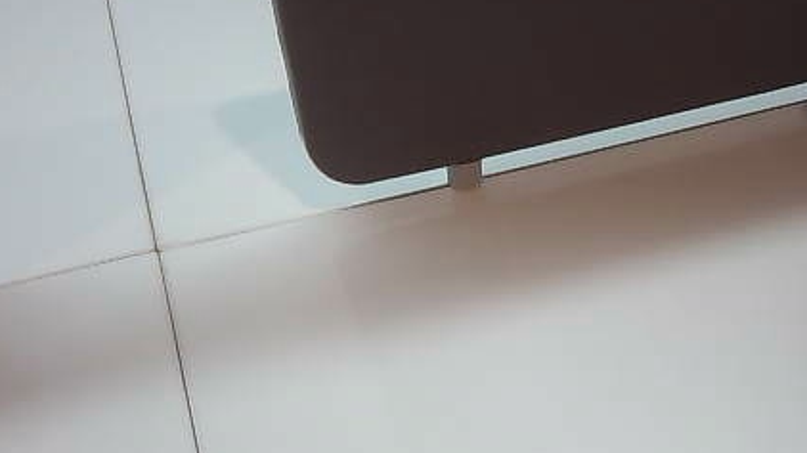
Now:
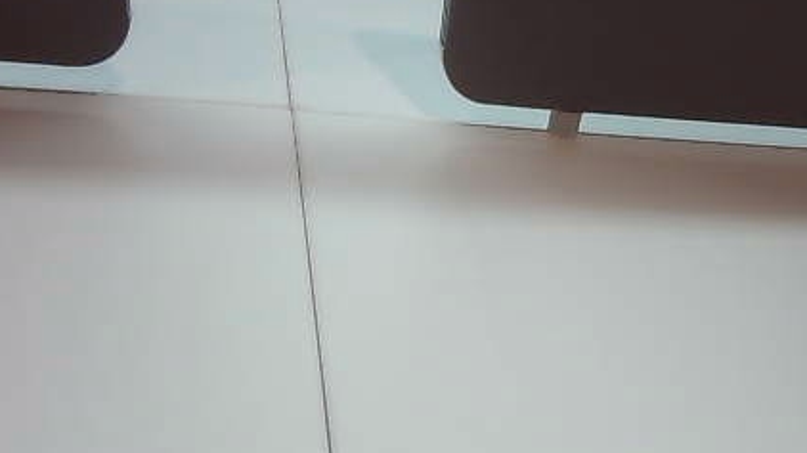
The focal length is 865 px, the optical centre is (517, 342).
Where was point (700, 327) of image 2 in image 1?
[657, 430]
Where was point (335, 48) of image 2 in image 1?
[195, 140]
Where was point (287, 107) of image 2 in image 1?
[152, 250]
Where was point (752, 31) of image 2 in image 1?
[643, 24]
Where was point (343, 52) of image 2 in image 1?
[204, 143]
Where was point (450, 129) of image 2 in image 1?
[337, 219]
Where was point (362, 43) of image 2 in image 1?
[224, 121]
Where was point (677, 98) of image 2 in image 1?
[579, 116]
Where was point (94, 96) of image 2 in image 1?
out of view
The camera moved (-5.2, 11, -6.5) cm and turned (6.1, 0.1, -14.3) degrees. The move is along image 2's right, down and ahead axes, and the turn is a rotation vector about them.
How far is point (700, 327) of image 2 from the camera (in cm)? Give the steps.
Same point in image 1: (657, 430)
Lens distortion: small
Corrected for the turn = (657, 430) rotated by (-6.1, -0.1, 14.3) degrees = (620, 556)
Shift in y = 556 - 327 = 229 px
Pixels from centre = 556 - 342 = 214 px
Depth = (focal length * move down - pixels from centre * move ahead) / shift = (865 * 11 - 214 * (-6.5)) / 229 = (9515 - (-1391)) / 229 = 10906 / 229 = 47.6 cm
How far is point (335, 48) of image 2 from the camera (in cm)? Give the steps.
Same point in image 1: (195, 140)
Lens distortion: small
Corrected for the turn = (195, 140) rotated by (-6.1, -0.1, 14.3) degrees = (248, 163)
Shift in y = 163 - 48 = 115 px
Pixels from centre = 163 - 342 = -179 px
Depth = (focal length * move down - pixels from centre * move ahead) / shift = (865 * 11 - (-179) * (-6.5)) / 115 = (9515 - 1163.5) / 115 = 8351.5 / 115 = 72.6 cm
